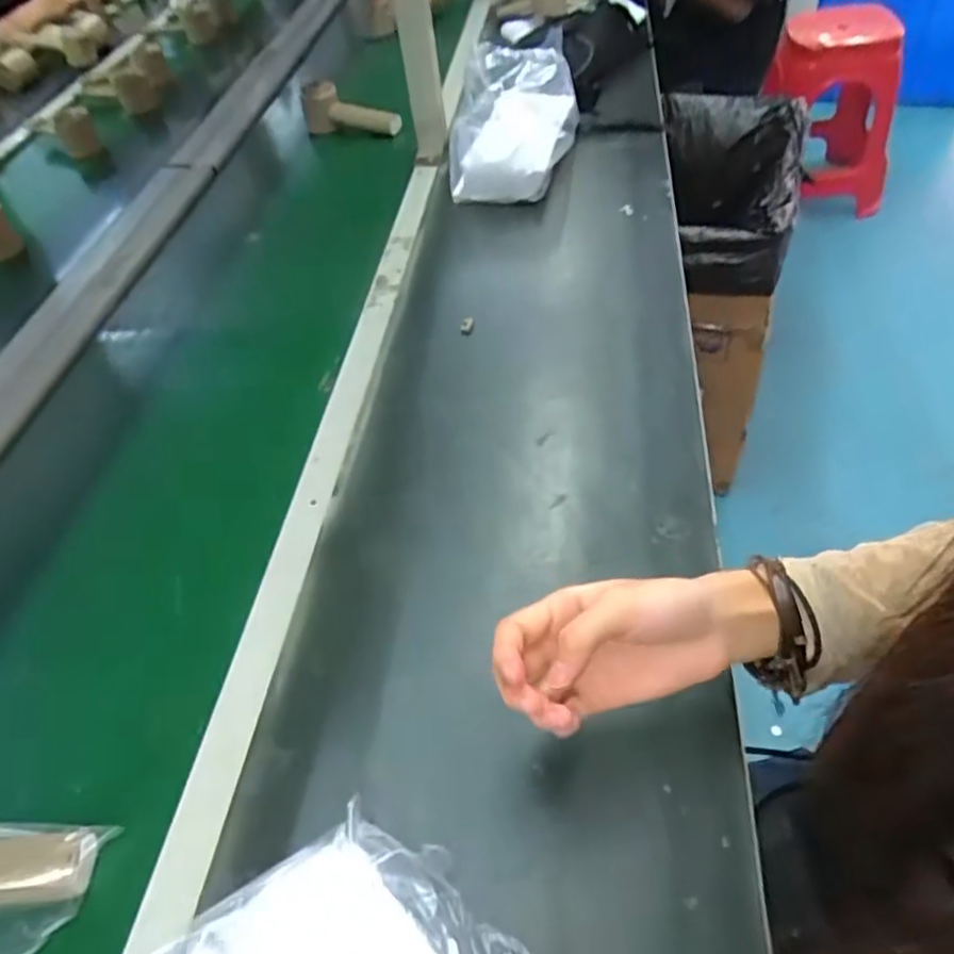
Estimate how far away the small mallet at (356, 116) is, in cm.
101.6
